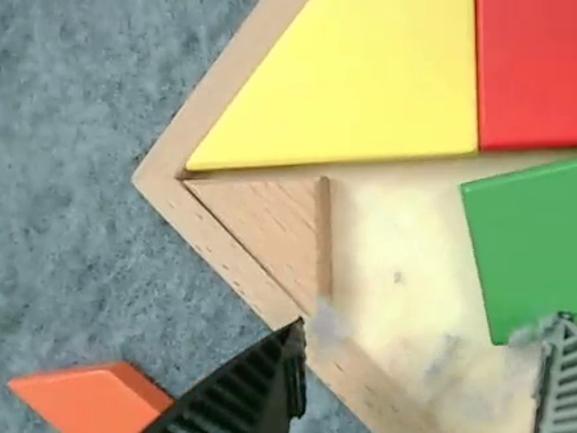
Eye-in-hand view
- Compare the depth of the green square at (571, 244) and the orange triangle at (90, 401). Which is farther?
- It would be the orange triangle.
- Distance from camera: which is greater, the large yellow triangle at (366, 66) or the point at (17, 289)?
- The point at (17, 289), it's more distant.
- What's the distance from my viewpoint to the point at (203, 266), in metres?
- Depth: 0.157 m.
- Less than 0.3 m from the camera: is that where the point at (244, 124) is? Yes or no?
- Yes
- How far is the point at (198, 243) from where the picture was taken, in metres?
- That's 0.148 m.
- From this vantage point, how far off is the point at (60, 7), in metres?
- The depth is 0.169 m.
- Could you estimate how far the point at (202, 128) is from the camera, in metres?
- Estimated at 0.145 m.
